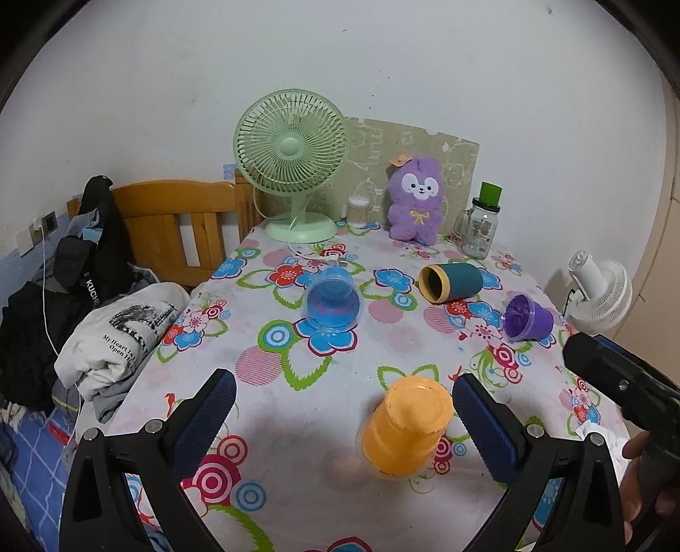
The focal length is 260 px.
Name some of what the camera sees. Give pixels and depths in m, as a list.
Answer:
- flowered table [298,425]: 0.229 m
- orange cup [404,425]: 0.156 m

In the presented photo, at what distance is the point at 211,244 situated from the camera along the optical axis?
0.71 m

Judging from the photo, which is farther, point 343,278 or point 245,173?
point 245,173

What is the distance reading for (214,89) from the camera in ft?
1.55

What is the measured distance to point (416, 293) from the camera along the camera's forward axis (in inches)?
16.87

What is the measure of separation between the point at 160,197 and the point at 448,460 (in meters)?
0.91

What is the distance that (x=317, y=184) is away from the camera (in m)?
0.48

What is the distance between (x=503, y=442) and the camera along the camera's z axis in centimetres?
6.0

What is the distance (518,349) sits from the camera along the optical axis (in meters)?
0.33

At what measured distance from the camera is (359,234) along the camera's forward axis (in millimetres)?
624

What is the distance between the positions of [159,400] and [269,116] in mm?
466

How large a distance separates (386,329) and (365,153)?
470mm

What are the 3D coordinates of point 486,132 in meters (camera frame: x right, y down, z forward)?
(0.384, -0.435, 0.516)

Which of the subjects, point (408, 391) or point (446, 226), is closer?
point (408, 391)

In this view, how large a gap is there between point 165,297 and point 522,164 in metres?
1.03

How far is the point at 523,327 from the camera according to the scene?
1.140 feet

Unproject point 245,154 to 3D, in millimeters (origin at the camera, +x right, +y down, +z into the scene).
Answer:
(-183, -265, 416)
